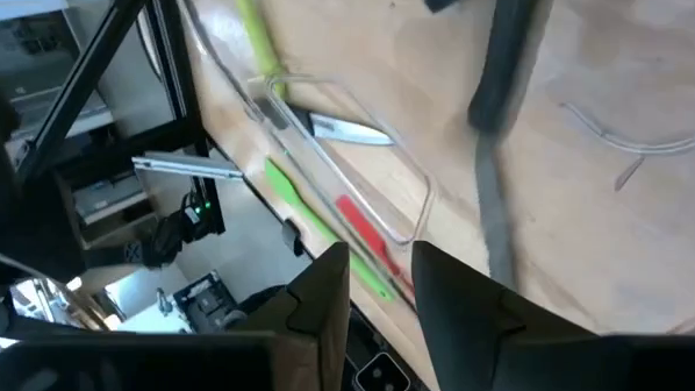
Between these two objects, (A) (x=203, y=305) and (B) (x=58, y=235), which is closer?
(B) (x=58, y=235)

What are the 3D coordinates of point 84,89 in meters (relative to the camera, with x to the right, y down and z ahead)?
(-0.286, -0.116, 0.397)

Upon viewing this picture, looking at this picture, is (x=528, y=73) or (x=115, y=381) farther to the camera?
(x=528, y=73)

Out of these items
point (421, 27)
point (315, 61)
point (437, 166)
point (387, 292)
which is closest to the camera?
point (421, 27)

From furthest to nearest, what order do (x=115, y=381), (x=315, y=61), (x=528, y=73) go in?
1. (x=315, y=61)
2. (x=528, y=73)
3. (x=115, y=381)

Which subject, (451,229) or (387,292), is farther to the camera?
(387,292)

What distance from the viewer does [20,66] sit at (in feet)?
13.284

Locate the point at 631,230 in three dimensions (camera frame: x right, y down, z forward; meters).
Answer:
(0.117, 0.015, 0.155)

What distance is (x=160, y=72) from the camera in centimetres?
53.3

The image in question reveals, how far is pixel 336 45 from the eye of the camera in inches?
9.44

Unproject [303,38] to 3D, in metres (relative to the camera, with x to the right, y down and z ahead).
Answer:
(-0.031, -0.111, 0.262)

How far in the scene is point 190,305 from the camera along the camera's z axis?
558.1 centimetres

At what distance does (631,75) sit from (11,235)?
259 mm

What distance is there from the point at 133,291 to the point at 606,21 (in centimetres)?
627.1

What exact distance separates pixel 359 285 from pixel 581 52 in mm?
297

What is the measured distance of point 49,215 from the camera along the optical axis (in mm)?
172

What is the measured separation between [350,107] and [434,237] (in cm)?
10.6

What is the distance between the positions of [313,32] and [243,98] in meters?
0.163

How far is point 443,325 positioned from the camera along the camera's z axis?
8.1 cm

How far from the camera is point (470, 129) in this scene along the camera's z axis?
0.192m

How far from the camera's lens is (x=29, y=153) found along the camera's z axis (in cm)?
40.7

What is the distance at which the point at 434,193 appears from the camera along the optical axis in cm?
23.5

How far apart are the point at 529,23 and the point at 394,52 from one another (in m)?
0.075
